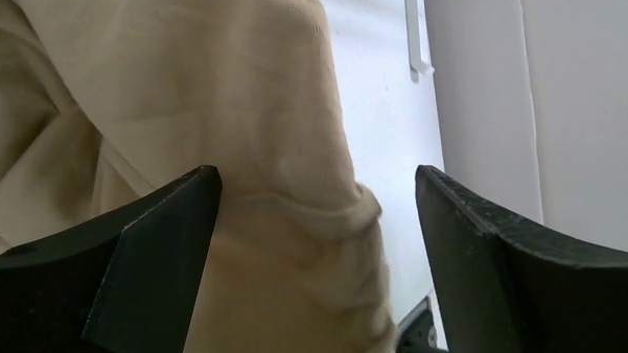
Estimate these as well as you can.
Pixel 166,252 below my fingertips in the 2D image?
Yes.
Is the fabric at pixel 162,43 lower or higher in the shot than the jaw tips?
In the shot, the fabric at pixel 162,43 appears higher than the jaw tips.
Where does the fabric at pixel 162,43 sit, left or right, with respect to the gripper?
Left, no doubt.
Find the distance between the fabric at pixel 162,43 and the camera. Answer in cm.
It's about 15.5 cm away.
